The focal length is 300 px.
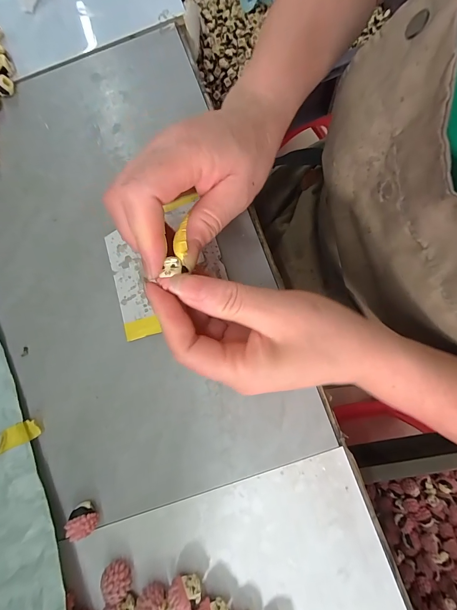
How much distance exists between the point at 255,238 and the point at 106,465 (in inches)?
8.18

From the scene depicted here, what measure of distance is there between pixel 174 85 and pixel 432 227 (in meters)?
0.252

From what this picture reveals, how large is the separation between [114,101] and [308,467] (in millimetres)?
353

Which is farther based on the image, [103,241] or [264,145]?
[103,241]

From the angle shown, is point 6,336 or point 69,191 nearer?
point 6,336

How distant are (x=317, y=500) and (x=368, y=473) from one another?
21.1cm

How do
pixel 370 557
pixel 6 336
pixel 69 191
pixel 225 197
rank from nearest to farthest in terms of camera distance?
pixel 225 197
pixel 370 557
pixel 6 336
pixel 69 191

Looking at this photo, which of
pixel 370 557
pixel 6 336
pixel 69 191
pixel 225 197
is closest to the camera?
pixel 225 197

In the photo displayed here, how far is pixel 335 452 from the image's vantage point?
0.697 feet

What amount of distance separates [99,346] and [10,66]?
285mm

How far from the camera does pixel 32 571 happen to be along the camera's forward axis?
197mm

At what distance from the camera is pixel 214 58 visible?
22.05 inches

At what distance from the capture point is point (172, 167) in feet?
0.498

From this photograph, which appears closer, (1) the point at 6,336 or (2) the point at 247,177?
(2) the point at 247,177

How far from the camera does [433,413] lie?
190mm

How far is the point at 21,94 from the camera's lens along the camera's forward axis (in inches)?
11.38

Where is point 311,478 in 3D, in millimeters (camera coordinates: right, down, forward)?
(58, 121, 210)

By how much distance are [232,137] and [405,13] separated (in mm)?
129

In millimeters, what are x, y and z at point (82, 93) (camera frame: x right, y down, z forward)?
(-140, -202, 286)

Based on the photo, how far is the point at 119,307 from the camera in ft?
0.795

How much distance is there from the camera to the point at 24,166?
278 millimetres

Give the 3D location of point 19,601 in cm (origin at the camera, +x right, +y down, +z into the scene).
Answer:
(-13.6, 19.3, 19.5)

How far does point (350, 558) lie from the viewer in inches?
7.87
